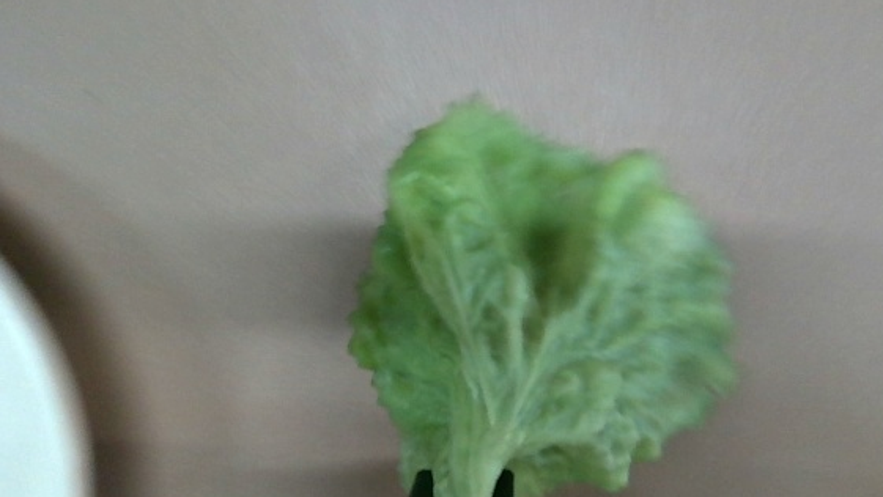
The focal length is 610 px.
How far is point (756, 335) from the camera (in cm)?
17.3
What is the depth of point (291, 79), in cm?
16.5
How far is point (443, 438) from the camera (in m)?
0.146
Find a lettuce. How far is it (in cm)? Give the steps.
Pixel: (540, 321)
Opposite edges: (375, 241), (619, 487)
Size in pixels = √((619 − 375)² + (487 − 241)²) = 346 px
Real size ≈ 8.5 cm
Distance = focal length × real size ÷ size in pixels = 610 × 8.5 ÷ 346 = 15.0 cm
